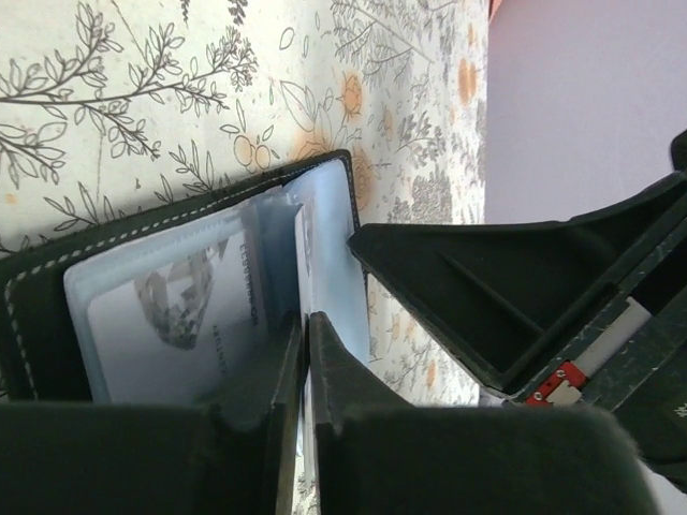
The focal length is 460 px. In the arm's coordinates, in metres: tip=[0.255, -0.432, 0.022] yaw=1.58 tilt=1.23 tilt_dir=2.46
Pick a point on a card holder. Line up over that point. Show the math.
Card holder: at (22, 283)
Spot straight below the gripper: (261, 315)
Offset right in the image ≈ -0.083 m
Offset up in the image ≈ 0.019 m
Image right, in the arm's axes = (cos(yaw), sin(yaw)) = (cos(1.58), sin(1.58)) = (-0.009, 1.000)
Image up, in the arm's axes = (-sin(yaw), cos(yaw)) = (-1.000, -0.009)
Move = offset right × image right + offset up × image up = -0.083 × (-0.009, 1.000) + 0.019 × (-1.000, -0.009) = (-0.018, -0.083) m
Target = tip + move = (0.255, -0.432) + (-0.018, -0.083) = (0.237, -0.515) m
Length of the move = √((-0.018)² + (-0.083)²) = 0.085 m
Lined up to begin with (within 0.02 m)? 0.085 ≥ 0.02, so no
